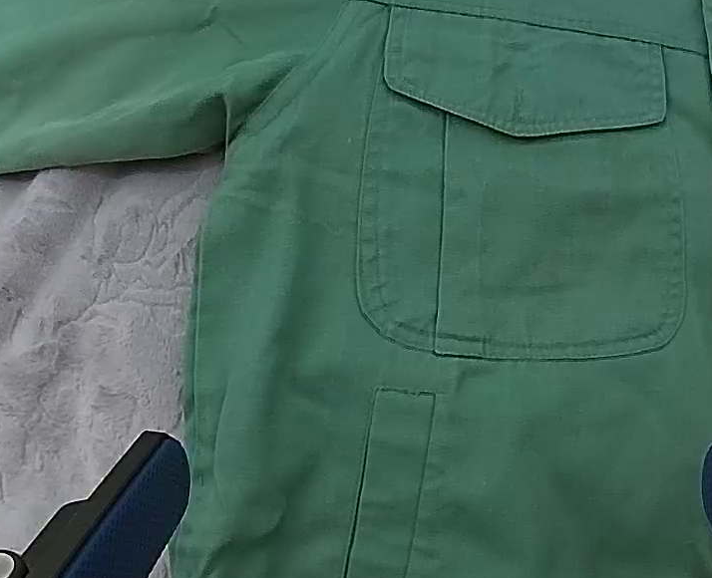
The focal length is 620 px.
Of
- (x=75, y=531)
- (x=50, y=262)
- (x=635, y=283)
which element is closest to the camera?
(x=75, y=531)

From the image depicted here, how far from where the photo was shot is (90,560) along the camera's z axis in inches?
3.23

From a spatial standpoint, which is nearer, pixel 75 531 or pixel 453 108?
pixel 75 531

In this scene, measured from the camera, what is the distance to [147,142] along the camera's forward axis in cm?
28.5

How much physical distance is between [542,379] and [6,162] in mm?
301

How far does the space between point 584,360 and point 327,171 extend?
13.4 cm

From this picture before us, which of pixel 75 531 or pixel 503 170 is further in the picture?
pixel 503 170

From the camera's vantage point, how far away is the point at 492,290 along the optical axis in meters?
0.244

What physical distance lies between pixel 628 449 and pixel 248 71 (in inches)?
9.52

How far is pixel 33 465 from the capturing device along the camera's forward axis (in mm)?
266

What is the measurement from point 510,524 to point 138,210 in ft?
0.704

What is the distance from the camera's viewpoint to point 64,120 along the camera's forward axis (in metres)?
0.301

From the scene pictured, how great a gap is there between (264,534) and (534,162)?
0.193 meters

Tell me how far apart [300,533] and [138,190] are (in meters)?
0.174

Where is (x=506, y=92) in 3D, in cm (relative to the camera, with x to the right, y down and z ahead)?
(6.7, -8.9, 26.3)

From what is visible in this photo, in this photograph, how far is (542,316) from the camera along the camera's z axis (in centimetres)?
23.8

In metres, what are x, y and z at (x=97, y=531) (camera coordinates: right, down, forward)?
(-0.042, 0.038, 0.087)

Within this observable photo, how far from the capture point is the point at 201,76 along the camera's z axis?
29.1 cm

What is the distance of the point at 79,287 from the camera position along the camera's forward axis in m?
0.279

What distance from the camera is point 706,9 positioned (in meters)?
0.258

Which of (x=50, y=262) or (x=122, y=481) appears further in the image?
(x=50, y=262)

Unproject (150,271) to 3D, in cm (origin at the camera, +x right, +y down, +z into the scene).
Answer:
(-9.5, -0.7, 27.2)

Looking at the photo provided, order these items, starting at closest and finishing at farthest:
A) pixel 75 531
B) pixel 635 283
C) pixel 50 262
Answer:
pixel 75 531, pixel 635 283, pixel 50 262
